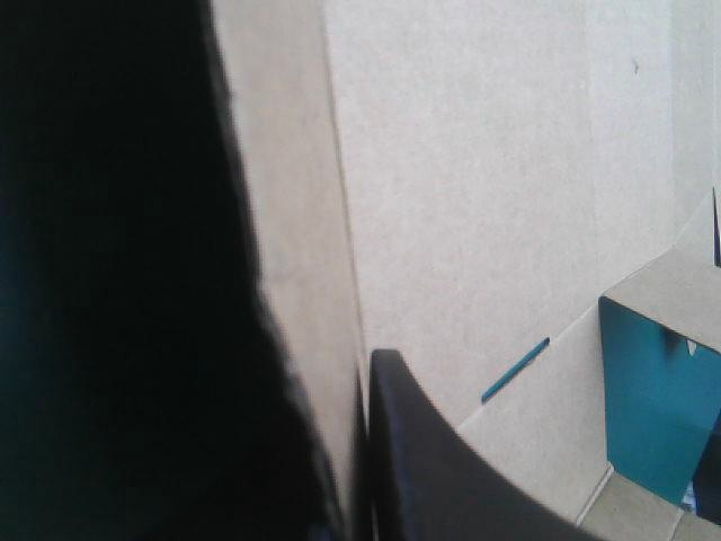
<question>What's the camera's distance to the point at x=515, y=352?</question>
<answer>23 cm</answer>
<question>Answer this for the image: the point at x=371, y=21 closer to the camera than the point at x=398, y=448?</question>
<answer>no</answer>
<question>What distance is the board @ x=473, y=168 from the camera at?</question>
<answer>20 cm</answer>
